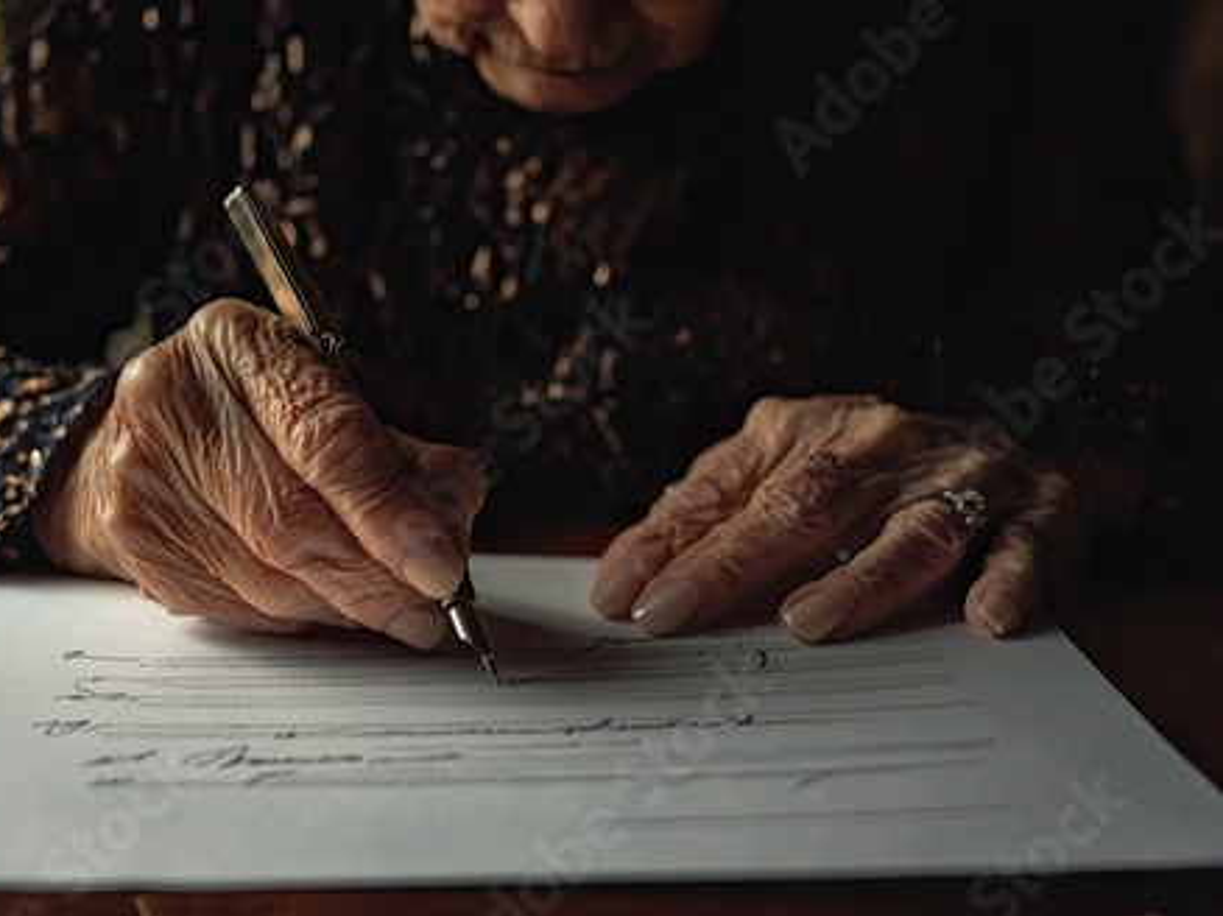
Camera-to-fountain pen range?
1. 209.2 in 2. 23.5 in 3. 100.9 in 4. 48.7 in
2.
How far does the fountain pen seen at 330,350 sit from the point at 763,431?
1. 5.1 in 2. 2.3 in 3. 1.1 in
1.
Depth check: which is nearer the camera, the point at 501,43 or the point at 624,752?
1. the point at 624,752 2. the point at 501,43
1.
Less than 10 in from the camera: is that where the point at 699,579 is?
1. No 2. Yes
1.
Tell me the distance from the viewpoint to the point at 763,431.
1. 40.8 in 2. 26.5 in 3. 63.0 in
2.
